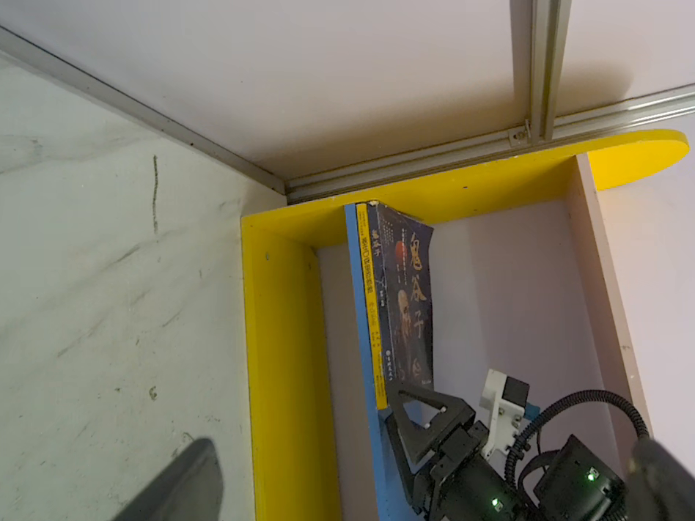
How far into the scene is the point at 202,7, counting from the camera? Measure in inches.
15.1 in

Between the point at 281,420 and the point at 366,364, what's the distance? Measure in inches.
5.7 in

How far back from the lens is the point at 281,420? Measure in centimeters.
63.5 cm

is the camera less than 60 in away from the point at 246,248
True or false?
True

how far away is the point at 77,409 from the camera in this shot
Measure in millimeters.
394 mm

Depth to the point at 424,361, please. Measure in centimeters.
63.9 cm

